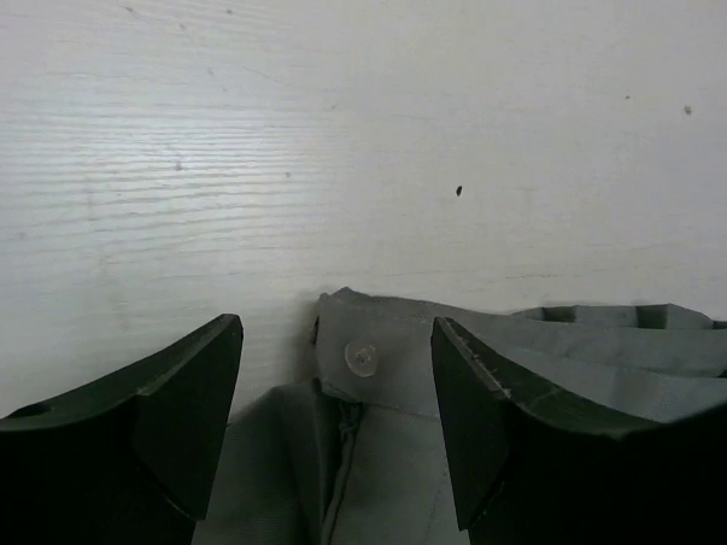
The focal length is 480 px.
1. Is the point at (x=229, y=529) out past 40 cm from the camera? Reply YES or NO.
NO
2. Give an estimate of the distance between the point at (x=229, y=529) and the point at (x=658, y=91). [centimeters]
32.4 cm
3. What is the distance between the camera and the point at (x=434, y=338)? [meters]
0.144 m
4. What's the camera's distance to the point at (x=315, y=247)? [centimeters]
19.5 cm
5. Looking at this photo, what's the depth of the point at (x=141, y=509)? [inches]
3.2 in
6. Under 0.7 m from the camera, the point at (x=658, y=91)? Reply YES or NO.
YES
